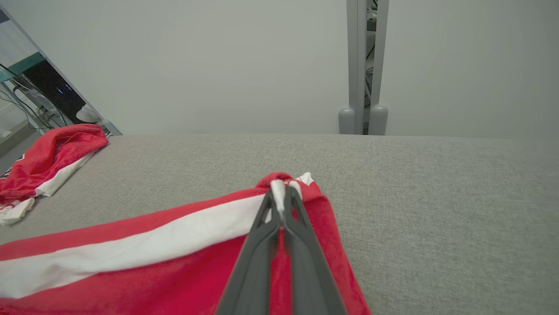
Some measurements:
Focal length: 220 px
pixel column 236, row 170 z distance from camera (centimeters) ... 27.0
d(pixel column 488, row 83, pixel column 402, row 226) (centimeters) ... 39.7
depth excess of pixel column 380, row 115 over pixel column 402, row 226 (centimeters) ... 32.7
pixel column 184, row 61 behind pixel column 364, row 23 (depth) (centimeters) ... 16.1
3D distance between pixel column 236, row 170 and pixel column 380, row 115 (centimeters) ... 39.1
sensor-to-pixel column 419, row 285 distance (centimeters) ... 14.7
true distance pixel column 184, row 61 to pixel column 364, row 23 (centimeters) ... 43.2
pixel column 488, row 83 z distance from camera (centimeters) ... 38.4
